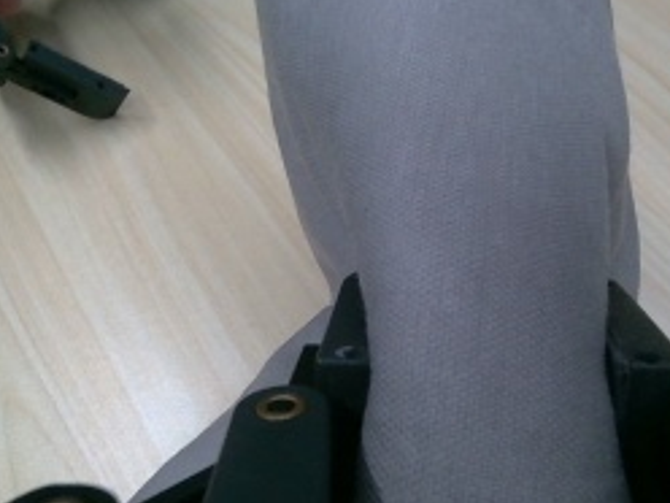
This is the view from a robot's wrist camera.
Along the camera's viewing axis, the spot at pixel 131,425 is 8.7 inches out.
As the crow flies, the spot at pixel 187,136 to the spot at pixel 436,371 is 9.3 inches.
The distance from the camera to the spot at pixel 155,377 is 9.0 inches.
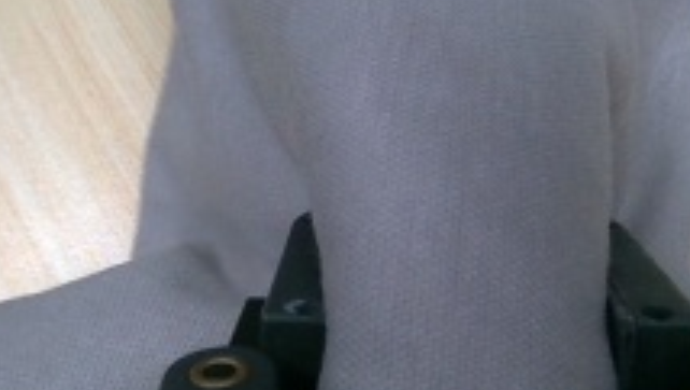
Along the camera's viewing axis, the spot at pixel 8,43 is 7.6 inches out.
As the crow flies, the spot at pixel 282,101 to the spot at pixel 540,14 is 1.5 inches.
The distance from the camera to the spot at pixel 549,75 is 3.4 inches.
